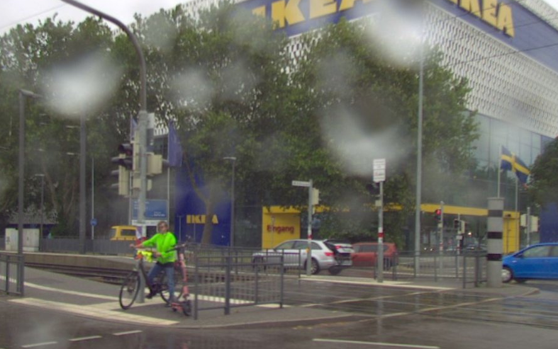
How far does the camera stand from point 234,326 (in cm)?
950

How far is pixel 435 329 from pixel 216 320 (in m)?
3.35

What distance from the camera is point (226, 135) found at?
48898mm

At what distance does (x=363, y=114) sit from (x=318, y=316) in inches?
1254

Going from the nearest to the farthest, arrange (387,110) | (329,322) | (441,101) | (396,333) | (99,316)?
(396,333) < (329,322) < (99,316) < (387,110) < (441,101)

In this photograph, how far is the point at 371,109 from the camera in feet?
137

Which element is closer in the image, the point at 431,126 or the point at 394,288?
the point at 394,288

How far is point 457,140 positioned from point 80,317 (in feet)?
132

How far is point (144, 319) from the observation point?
10.5 meters

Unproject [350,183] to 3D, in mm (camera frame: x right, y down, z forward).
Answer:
(4365, 571, 40540)

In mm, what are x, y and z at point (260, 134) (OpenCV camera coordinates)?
(-1551, -3067, 50525)

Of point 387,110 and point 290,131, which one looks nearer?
point 387,110

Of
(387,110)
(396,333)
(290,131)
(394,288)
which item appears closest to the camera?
(396,333)

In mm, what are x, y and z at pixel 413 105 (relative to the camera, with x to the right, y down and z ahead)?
(8027, -4017, 40237)

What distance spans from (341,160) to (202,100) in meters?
15.5

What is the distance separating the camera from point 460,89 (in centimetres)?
4525

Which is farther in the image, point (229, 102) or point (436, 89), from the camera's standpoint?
point (229, 102)

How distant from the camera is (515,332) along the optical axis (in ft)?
31.2

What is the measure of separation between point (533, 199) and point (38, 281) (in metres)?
47.6

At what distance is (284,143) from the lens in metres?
49.6

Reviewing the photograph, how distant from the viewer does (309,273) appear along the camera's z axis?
23281mm

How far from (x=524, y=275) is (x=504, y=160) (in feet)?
115

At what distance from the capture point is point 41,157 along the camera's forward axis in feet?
184
